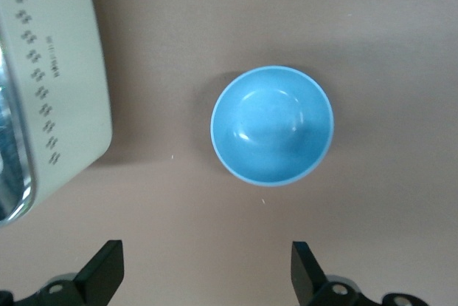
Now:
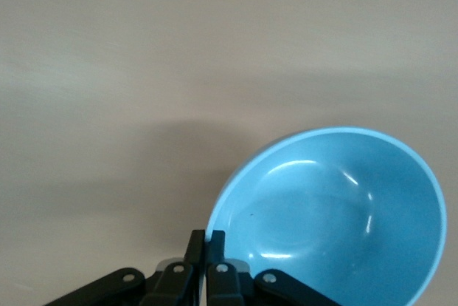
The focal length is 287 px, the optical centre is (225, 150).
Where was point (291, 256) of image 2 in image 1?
out of view
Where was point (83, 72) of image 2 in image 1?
[328, 40]
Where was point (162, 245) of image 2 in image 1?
[368, 171]
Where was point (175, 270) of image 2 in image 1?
on the gripper
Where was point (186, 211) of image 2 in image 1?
[390, 144]
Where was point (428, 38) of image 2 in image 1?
out of view
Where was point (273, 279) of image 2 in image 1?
on the gripper
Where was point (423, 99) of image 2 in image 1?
out of view
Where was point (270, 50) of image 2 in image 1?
out of view
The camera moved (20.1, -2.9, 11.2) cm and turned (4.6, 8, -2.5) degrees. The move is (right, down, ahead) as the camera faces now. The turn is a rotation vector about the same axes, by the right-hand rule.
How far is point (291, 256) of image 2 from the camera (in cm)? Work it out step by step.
Match in image 1: out of view, so can't triangulate
Depth ≈ 19.4 cm
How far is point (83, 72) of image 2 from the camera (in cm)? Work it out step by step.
Match in image 1: (328, 40)
Lens distortion: small
Corrected for the turn = (328, 40) rotated by (-4.6, -8, 2.5) degrees = (286, 73)
Disparity in x = 286 - 83 = 203 px
Pixels from centre = 286 - 225 = 61 px
Depth = (focal length × move right - pixels from centre × move ahead) / disparity = (287 × 20.1 - 61 × 11.2) / 203 = (5768.7 - 683.2) / 203 = 5085.5 / 203 = 25.1 cm
